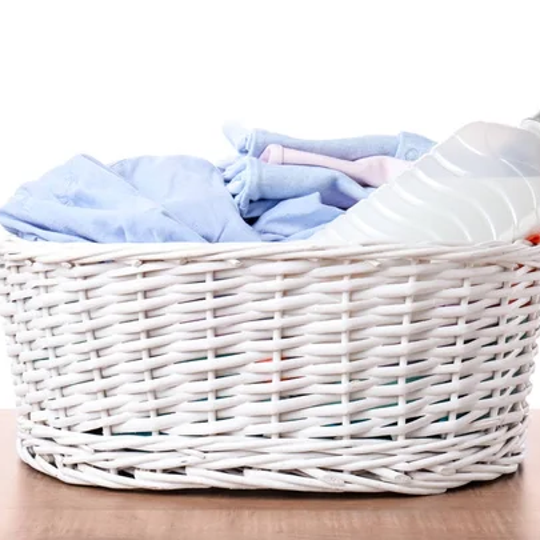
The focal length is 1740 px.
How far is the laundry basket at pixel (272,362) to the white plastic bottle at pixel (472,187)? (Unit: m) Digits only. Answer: 0.23
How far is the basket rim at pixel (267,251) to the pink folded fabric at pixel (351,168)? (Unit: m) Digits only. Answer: 0.24
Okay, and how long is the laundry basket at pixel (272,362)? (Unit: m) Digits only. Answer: 0.40
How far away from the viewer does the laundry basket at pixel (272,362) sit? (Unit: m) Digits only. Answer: 1.33
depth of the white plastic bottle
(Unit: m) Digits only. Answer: 1.41
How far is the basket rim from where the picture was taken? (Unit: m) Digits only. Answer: 1.30
